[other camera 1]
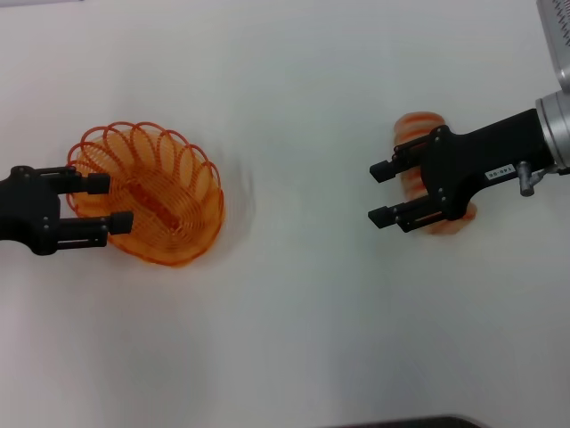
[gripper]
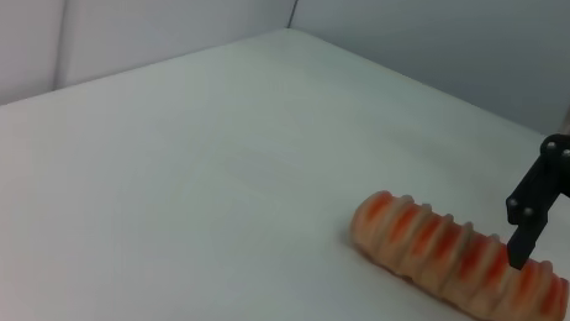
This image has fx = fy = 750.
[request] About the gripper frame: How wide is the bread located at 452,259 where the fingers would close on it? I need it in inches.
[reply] 1.9
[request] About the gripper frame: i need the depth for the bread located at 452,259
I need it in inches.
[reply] 17.6
